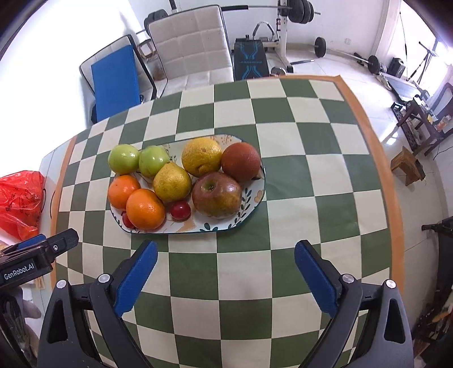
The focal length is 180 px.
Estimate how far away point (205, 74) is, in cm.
81.0
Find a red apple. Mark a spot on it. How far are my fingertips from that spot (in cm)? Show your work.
Where the fingertips would meet: at (226, 240), depth ≈ 12.9 cm
Red apple: at (216, 193), depth ≈ 20.6 cm
Ahead = object depth - fingertip depth = 20.6 - 12.9 = 7.7 cm
Right of the fingertips ≈ -1.1 cm
Down from the fingertips ≈ -3.5 cm
Distance = √(ahead² + right² + down²) = √(7.7² + (-1.1)² + (-3.5)²) = 8.5 cm
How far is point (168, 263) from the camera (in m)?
0.249
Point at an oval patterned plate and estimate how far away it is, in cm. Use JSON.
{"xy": [198, 222], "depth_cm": 24.6}
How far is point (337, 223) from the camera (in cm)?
22.9
